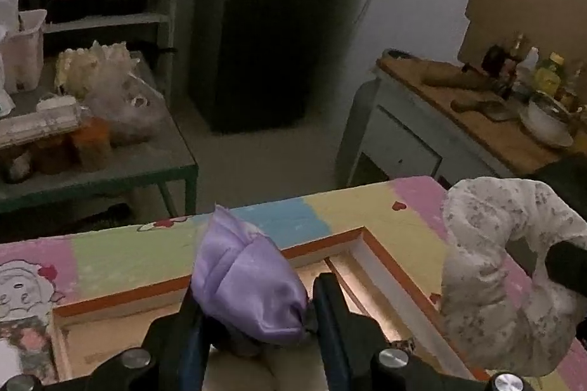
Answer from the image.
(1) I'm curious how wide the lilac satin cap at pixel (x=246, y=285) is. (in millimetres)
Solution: Just about 35 mm.
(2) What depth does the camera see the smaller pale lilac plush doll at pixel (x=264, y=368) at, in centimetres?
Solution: I'd say 10.4 cm.
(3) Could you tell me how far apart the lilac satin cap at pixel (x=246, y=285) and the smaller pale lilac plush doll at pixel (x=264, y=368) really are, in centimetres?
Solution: My estimate is 2.8 cm.
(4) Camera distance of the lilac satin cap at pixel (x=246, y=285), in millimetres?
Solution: Roughly 99 mm.
